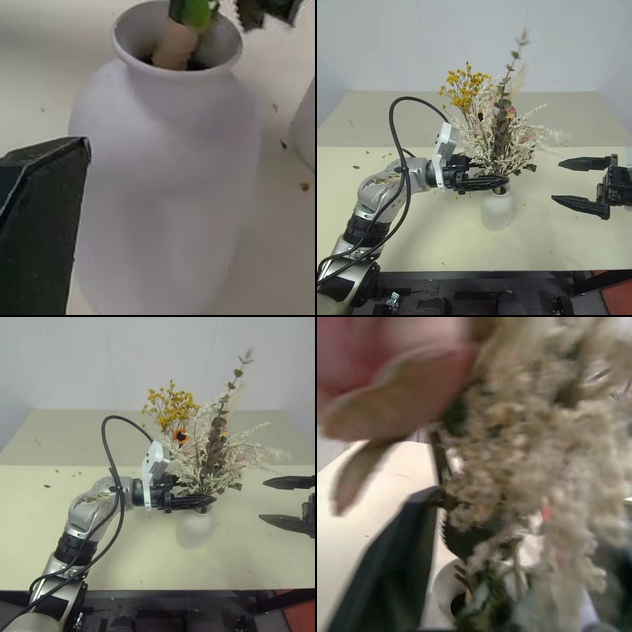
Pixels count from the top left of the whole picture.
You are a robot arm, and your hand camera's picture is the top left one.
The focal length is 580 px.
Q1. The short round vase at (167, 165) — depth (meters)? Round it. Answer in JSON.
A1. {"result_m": 0.20}

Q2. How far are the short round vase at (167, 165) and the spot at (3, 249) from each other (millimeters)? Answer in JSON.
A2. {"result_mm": 135}

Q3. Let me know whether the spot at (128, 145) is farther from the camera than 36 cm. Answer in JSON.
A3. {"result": false}

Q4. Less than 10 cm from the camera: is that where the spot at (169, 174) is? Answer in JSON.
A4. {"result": false}

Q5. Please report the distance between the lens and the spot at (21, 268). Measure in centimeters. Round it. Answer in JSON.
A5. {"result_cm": 7}

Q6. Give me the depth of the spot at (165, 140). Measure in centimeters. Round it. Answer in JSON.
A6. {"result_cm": 20}

